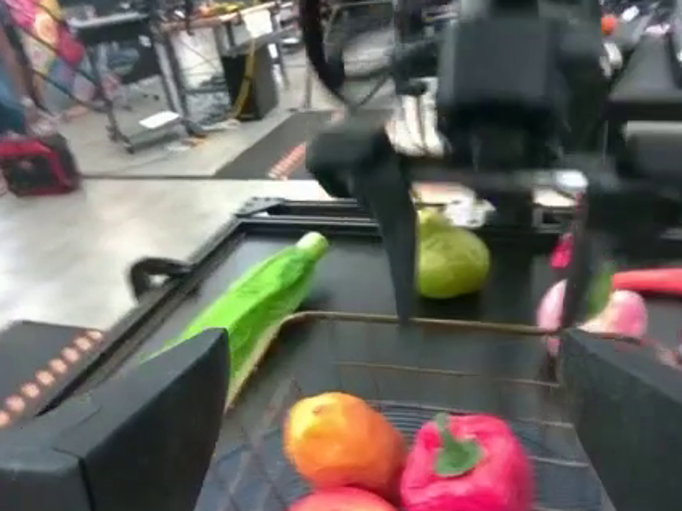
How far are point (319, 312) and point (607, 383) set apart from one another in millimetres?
463

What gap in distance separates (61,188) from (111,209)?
61.0cm

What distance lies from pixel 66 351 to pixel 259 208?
5.125ft

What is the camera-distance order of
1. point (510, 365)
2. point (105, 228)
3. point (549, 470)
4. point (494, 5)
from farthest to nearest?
1. point (105, 228)
2. point (510, 365)
3. point (549, 470)
4. point (494, 5)

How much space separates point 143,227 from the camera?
9.205 feet

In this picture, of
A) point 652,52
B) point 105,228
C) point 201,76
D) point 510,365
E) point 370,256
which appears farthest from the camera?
point 201,76

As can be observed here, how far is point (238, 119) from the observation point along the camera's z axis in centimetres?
428.5

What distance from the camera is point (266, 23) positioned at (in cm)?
425.3

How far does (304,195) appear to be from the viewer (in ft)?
2.59

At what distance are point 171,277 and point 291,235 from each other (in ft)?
0.55

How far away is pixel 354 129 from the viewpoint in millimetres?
259

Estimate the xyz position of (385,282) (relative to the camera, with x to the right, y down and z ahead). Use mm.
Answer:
(49, 29, 574)

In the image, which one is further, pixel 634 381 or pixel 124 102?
pixel 124 102

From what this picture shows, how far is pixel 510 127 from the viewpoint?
225 millimetres

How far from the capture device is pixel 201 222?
2.76 meters

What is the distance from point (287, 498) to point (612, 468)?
311mm

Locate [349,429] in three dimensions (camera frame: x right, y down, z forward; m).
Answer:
(0.005, 0.096, 0.285)

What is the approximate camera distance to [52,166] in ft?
10.90

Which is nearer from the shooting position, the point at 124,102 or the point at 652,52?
the point at 652,52

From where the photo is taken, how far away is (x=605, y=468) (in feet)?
0.29

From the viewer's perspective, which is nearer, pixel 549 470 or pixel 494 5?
pixel 494 5

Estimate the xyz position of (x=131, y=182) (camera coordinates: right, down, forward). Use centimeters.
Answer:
(-138.1, -48.1, 344.0)

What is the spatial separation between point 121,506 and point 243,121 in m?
4.43
